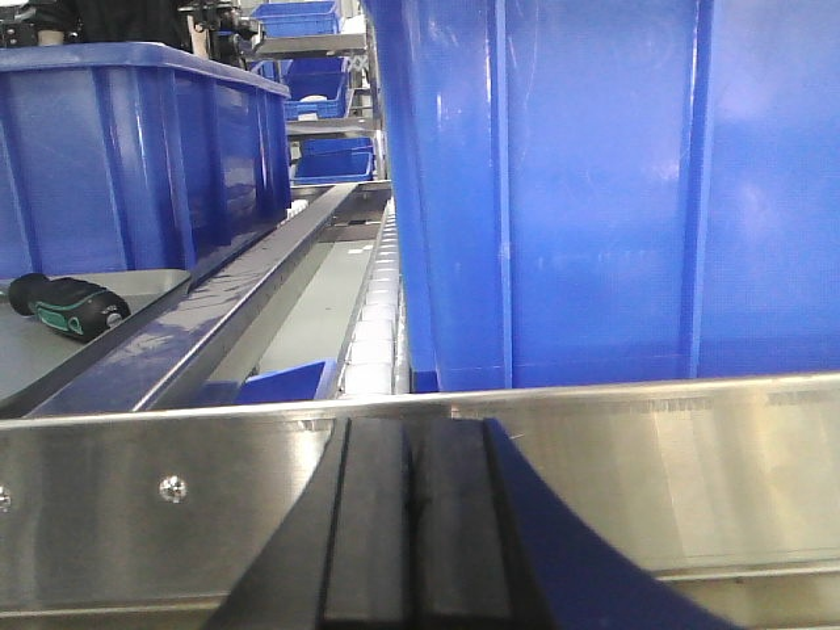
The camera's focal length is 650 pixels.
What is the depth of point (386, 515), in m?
0.084
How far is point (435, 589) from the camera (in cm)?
7.1
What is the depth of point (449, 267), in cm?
24.3
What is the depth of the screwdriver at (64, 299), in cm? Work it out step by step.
Physical size ≈ 2.9 cm
Edge pixels: (53, 329), (73, 279)
Apparent size = √((73 - 53)² + (329 - 279)²) = 54 px
Depth = focal length × physical size / apparent size = 650 × 2.9 / 54 = 34.9 cm
